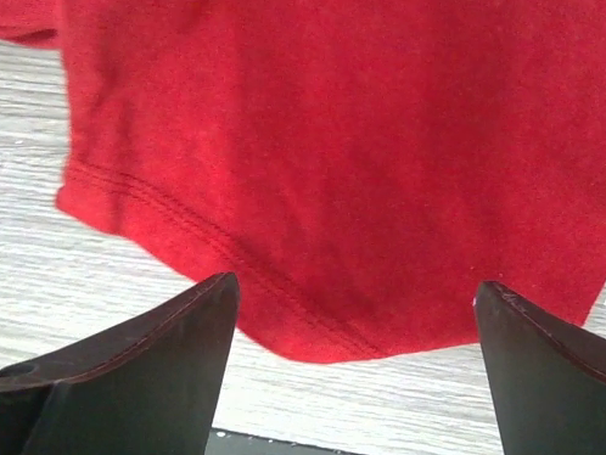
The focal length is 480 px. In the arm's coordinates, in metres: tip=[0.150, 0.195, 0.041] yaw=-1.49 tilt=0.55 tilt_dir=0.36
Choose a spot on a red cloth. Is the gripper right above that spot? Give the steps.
Red cloth: at (370, 129)
Going straight down, the gripper lands at: (368, 259)
Error right in the picture ≈ 0.000 m
Error up in the picture ≈ 0.047 m
Picture right, in the arm's axes = (cos(yaw), sin(yaw)) = (cos(-1.49), sin(-1.49)) = (0.081, -0.997)
Picture up, in the arm's axes = (-sin(yaw), cos(yaw)) = (0.997, 0.081)
Move = error right × picture right + error up × picture up = 0.000 × (0.081, -0.997) + 0.047 × (0.997, 0.081) = (0.047, 0.004) m
New position = tip + move = (0.150, 0.195) + (0.047, 0.004) = (0.197, 0.199) m
Distance to move = √(0.047² + 0.004²) = 0.047 m
Lined up (within 0.02 m)? 0.047 ≥ 0.02, so no
